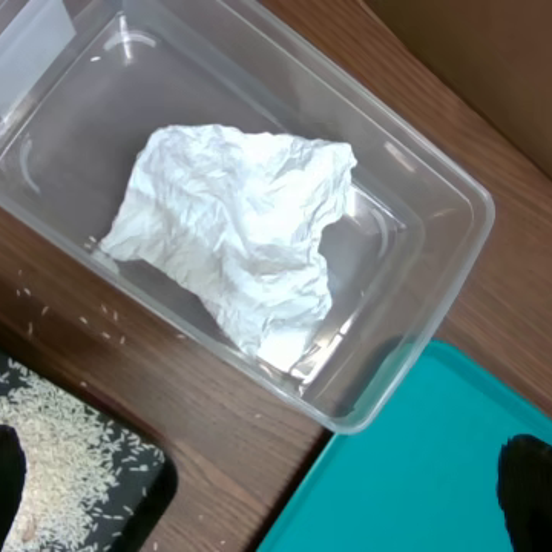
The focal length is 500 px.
- the teal tray at (396,492) lateral offset from jaws (meters): right 0.109
- Camera frame vertical offset sign from the gripper axis for the teal tray at (396,492): down
- the teal tray at (396,492) camera depth (meters): 0.415
